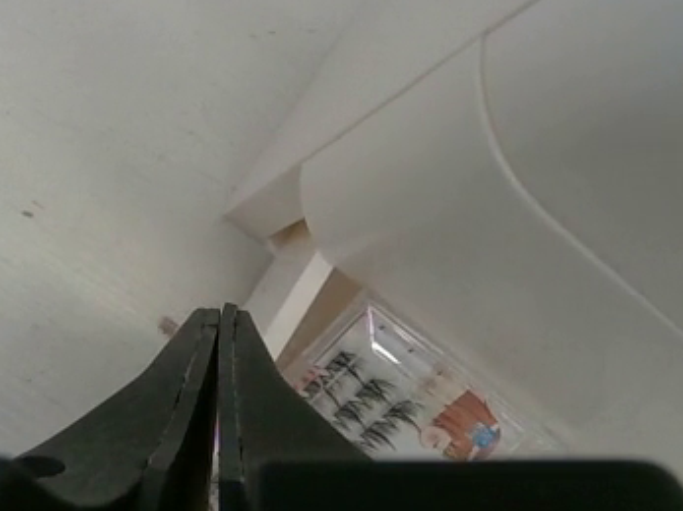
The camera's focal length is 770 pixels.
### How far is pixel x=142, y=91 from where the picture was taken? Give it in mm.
244 mm.

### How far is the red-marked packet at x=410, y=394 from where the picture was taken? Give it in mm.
186 mm.

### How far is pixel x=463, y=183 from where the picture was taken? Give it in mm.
116 mm.

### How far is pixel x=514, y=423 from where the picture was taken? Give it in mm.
190 mm.

